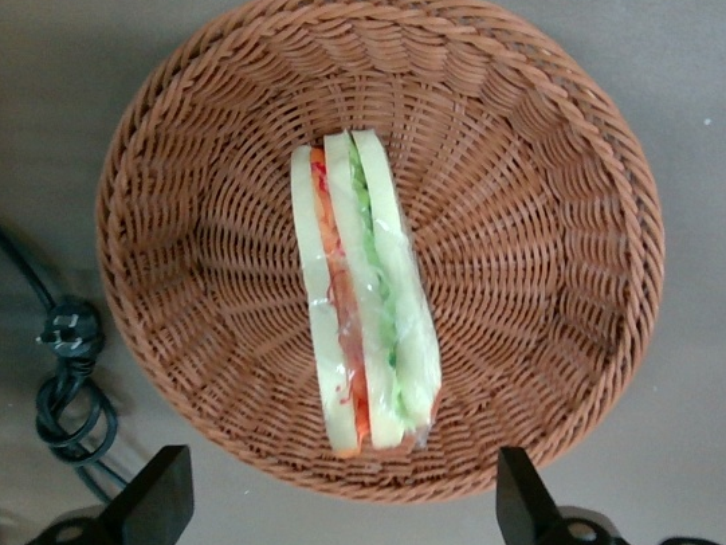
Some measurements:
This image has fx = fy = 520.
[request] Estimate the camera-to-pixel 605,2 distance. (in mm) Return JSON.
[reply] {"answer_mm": 247}
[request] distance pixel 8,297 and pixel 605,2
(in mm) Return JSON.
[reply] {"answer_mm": 414}
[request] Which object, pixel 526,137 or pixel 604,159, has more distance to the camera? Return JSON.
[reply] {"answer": "pixel 526,137"}
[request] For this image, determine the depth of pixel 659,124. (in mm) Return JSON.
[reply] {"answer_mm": 265}
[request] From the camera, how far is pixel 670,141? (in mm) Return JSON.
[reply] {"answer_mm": 267}
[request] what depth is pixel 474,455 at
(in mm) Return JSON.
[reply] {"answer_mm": 317}
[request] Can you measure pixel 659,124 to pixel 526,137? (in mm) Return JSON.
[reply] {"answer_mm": 71}
